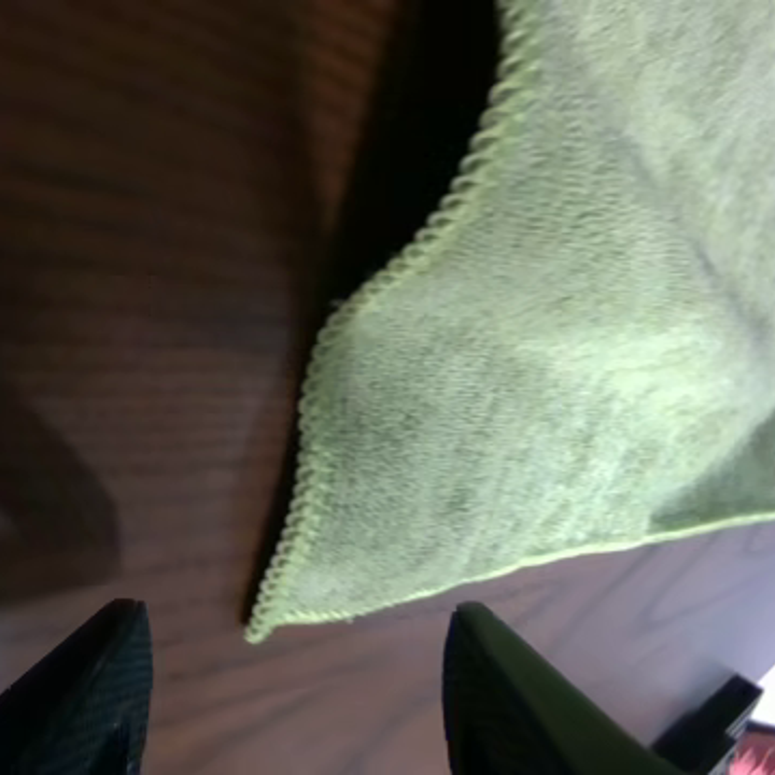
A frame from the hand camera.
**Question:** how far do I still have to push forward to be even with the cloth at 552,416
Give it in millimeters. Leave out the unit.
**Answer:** 73

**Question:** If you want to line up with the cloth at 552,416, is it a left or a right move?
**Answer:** right

